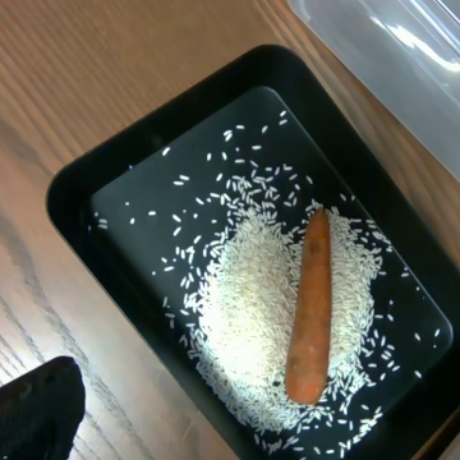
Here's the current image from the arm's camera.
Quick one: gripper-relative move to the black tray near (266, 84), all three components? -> left by 0.8 centimetres / up by 3.4 centimetres / forward by 25.0 centimetres
